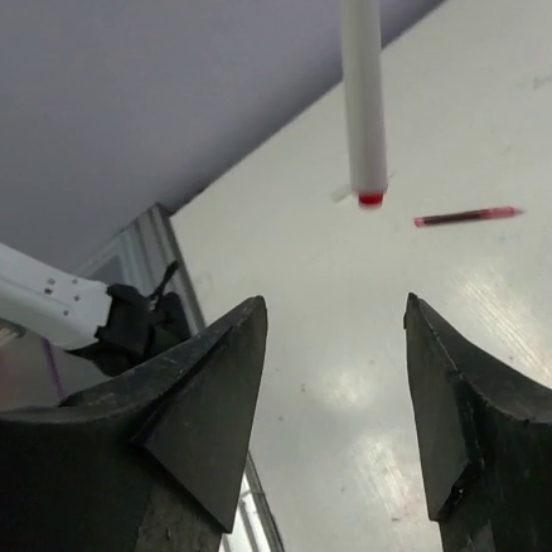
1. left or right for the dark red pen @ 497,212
Right
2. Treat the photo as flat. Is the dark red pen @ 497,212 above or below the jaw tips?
Above
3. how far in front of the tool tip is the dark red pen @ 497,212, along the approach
29.7 centimeters
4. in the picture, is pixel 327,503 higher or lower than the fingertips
Lower
